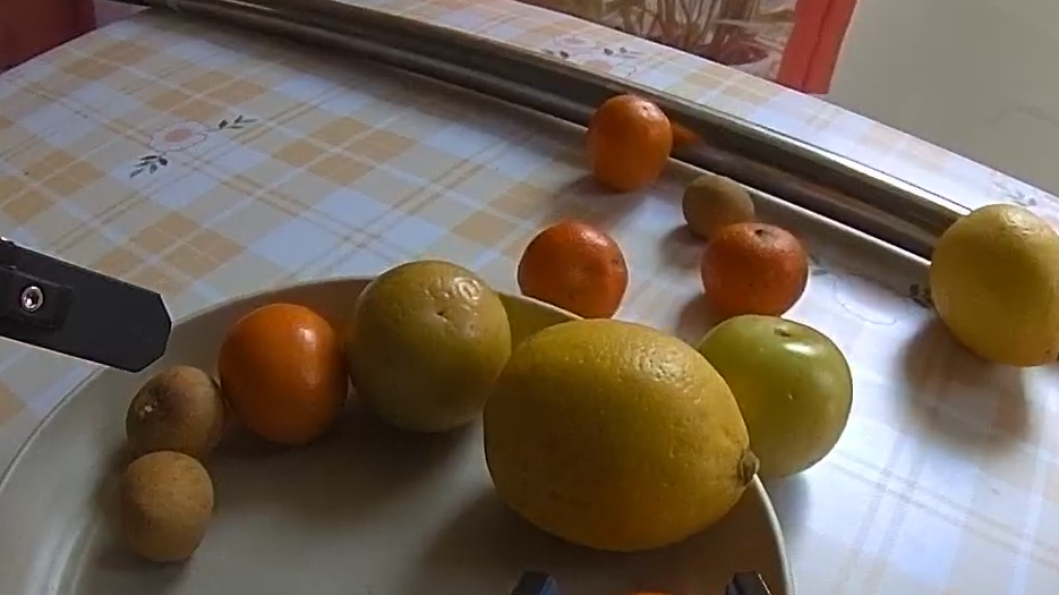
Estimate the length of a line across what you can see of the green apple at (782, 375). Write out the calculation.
True size ≈ 4.5 cm
Endpoints: (750, 313), (824, 456)
Size in pixels = √((824 - 750)² + (456 - 313)²) = 161 px
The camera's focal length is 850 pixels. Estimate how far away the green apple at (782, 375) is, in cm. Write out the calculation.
Depth = focal length · true size / size in pixels = 850 · 4.5 / 161 = 23.8 cm
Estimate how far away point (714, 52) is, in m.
1.104
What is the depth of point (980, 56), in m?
1.244
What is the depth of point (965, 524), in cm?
24.6
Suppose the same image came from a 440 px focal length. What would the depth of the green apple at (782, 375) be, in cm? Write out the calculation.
Depth = focal length · true size / size in pixels = 440 · 4.5 / 161 = 12.3 cm
